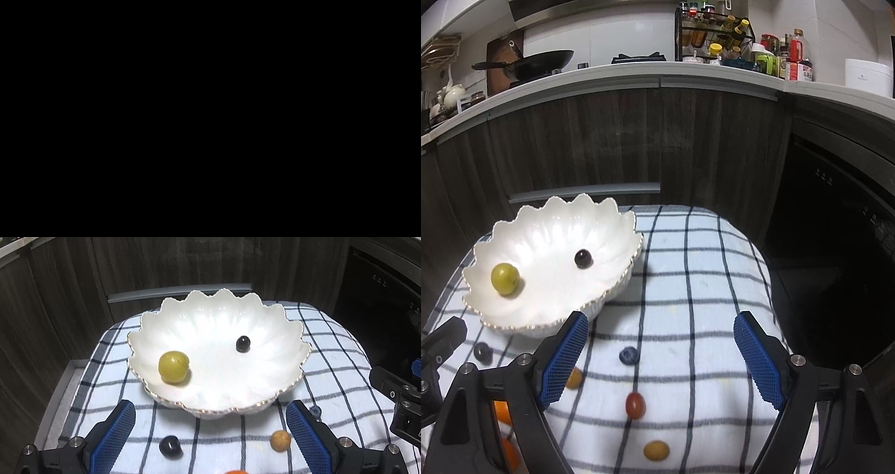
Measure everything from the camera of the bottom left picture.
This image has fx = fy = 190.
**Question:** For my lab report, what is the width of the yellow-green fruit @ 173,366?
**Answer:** ~4.6 centimetres

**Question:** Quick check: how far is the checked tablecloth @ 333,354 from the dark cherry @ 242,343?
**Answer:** ~19.3 centimetres

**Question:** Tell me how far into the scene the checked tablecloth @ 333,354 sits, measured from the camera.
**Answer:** ~33.6 centimetres

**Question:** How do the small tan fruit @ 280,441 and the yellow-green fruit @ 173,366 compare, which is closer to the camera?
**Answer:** the small tan fruit

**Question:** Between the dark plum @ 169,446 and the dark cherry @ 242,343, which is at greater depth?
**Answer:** the dark cherry

